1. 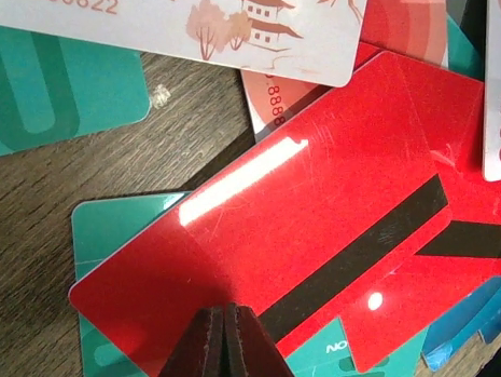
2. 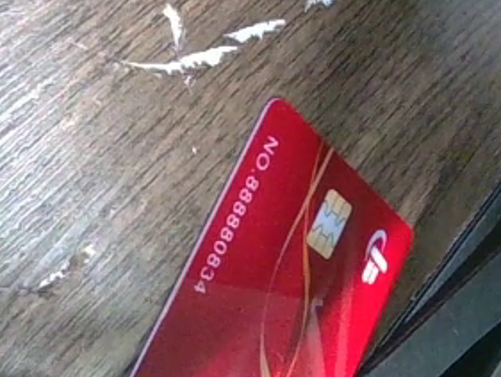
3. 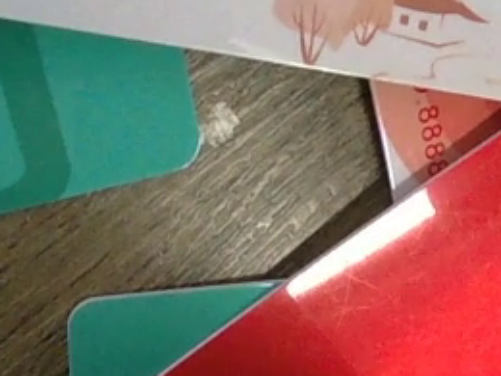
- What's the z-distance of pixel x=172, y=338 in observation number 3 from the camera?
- 0.083 meters
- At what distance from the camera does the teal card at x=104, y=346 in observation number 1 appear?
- 0.087 meters
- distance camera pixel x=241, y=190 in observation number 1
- 0.090 meters
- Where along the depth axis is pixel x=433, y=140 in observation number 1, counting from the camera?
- 0.108 meters
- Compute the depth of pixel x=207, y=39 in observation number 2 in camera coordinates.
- 0.099 meters
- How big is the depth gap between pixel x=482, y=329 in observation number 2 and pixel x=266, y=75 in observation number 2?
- 0.029 meters
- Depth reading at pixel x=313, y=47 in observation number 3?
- 0.076 meters
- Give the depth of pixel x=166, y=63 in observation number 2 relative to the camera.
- 0.095 meters
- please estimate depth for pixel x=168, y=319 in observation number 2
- 0.103 meters
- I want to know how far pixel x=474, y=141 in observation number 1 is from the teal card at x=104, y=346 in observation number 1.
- 0.104 meters
